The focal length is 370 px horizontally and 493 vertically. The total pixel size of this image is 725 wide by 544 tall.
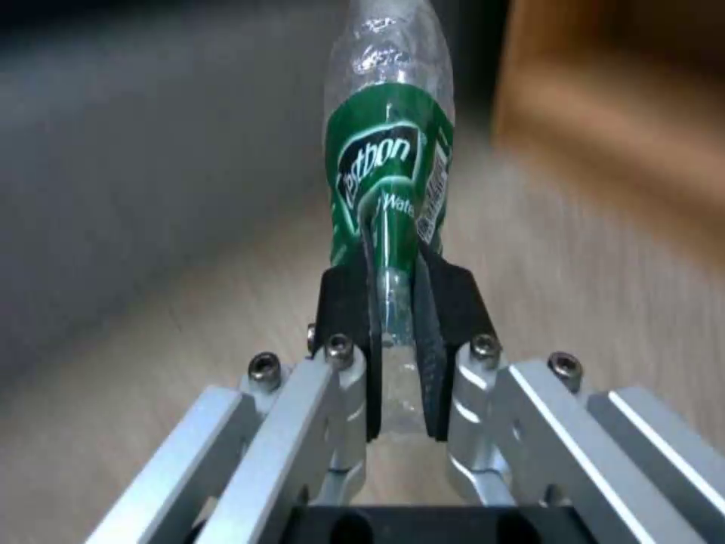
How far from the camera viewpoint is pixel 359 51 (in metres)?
0.138

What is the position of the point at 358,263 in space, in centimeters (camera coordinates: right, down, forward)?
(-0.1, -0.2, 11.4)

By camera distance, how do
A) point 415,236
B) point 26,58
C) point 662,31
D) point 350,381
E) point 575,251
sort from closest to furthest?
1. point 350,381
2. point 415,236
3. point 26,58
4. point 575,251
5. point 662,31

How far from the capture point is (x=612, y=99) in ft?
1.423

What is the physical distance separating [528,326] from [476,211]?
12.8 cm

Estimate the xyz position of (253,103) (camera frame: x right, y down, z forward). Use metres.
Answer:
(-0.101, -0.117, 0.339)

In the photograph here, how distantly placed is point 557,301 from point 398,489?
0.211 meters

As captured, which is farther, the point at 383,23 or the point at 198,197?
the point at 198,197

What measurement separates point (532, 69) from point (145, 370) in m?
0.501

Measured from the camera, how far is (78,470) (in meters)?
0.263

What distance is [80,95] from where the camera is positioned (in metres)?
0.250

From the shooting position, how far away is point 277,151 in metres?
0.384

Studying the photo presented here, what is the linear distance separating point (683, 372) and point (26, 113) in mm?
512

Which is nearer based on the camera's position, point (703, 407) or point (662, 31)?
point (703, 407)

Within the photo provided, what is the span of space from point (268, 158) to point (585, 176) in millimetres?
360

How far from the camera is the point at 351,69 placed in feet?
0.450

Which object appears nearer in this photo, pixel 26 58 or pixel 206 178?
pixel 26 58

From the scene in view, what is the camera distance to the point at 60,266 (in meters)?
0.287

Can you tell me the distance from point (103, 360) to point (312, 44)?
286mm

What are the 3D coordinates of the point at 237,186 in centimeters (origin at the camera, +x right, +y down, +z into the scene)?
(-12.6, -6.4, 36.9)

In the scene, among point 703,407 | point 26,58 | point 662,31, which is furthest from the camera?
point 662,31

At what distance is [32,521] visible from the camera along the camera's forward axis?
0.805ft

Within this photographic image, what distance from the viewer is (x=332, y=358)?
84 mm
